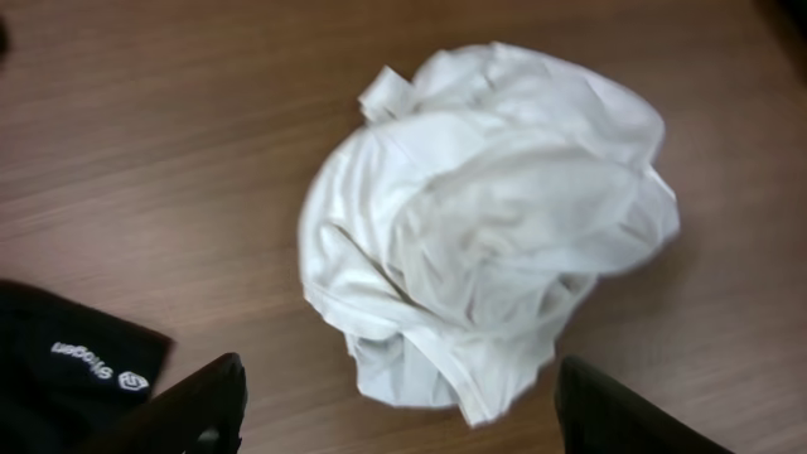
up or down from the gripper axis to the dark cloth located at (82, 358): Down.
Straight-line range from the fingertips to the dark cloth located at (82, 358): 13 inches.
